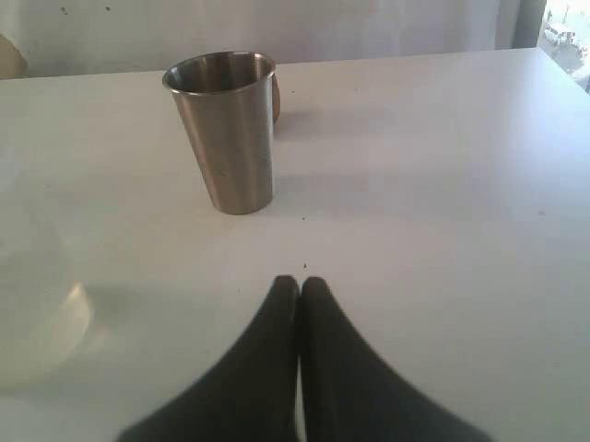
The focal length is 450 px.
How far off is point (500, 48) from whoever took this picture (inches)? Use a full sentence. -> Point (500, 48) sits 29.0 in from the camera.
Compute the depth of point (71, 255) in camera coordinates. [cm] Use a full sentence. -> Point (71, 255) appears at a camera distance of 38.4 cm.
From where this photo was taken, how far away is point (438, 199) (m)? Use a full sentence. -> The distance from the camera to point (438, 199) is 0.401 m.
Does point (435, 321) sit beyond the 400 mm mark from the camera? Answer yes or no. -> No.
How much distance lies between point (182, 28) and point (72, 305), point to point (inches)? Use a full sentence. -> The vector from point (182, 28) to point (72, 305) has a length of 20.7 in.
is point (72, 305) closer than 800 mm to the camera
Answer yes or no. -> Yes.
